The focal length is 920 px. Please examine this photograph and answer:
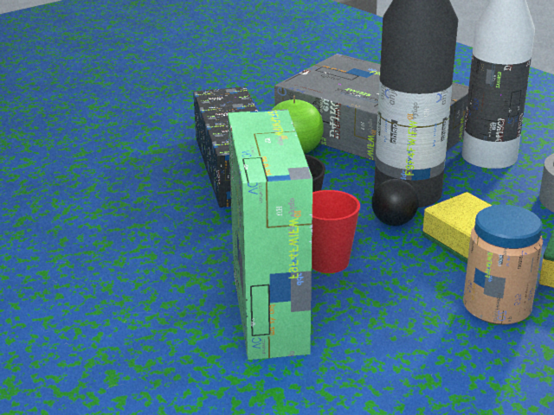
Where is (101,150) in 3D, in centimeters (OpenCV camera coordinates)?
(-25.0, -8.2, 130.5)

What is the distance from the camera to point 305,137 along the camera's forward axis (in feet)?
4.08

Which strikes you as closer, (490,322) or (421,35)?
(490,322)

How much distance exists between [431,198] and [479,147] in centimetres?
13.4

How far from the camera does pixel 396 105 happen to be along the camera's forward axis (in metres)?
1.09

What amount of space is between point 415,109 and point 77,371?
494 mm

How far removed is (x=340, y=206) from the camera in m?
1.04

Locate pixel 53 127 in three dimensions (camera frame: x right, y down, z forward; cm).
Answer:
(-33.5, -12.0, 137.2)

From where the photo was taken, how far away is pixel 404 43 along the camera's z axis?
105.3cm

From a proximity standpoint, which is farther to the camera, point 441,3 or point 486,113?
point 486,113

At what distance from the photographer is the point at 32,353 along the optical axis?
0.91 m

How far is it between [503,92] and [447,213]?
0.22m

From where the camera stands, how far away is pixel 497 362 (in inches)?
35.15

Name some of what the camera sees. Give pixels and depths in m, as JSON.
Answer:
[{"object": "box", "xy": [271, 233], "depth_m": 0.829}, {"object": "jar", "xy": [503, 264], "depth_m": 0.902}, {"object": "cup", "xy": [332, 231], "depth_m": 0.993}, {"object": "ball", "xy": [395, 202], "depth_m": 1.082}]

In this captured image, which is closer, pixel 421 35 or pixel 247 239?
pixel 247 239

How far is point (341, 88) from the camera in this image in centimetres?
131.1

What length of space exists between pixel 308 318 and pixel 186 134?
53.8cm

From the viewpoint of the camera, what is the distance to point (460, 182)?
47.72 inches
